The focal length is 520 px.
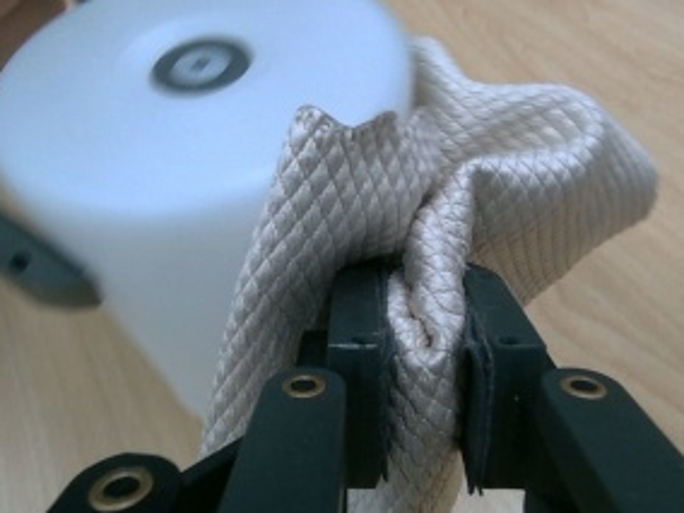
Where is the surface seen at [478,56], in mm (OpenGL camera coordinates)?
(78, 115, -299)

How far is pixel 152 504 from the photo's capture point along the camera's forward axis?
0.055 m

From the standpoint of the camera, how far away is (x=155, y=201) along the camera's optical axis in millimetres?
85

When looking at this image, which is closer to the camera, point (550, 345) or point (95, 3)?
point (95, 3)

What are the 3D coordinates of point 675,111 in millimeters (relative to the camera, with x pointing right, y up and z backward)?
(168, 73, -256)

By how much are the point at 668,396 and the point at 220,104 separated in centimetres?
17.0

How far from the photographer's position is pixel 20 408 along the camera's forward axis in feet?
0.632

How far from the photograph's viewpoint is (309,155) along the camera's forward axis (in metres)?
0.076

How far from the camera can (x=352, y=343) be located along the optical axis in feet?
0.244

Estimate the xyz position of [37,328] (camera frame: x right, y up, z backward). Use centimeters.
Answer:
(-12.1, -2.9, -21.3)

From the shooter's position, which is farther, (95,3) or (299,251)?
(95,3)

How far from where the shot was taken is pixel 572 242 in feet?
0.383

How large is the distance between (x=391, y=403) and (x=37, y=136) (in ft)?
0.253

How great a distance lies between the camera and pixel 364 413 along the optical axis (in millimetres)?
75

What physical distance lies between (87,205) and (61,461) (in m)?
0.133

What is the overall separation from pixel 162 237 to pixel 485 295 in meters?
0.054

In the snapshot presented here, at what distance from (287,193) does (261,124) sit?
0.071ft

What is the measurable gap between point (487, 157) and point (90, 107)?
75 mm

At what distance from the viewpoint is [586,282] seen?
20.1 cm

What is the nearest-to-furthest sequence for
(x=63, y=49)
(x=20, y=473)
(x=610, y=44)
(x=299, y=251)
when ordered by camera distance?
(x=299, y=251), (x=63, y=49), (x=20, y=473), (x=610, y=44)

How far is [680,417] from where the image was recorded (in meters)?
0.166

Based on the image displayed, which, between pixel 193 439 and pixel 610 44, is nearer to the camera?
pixel 193 439

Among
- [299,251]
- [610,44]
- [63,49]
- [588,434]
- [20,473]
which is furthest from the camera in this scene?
[610,44]
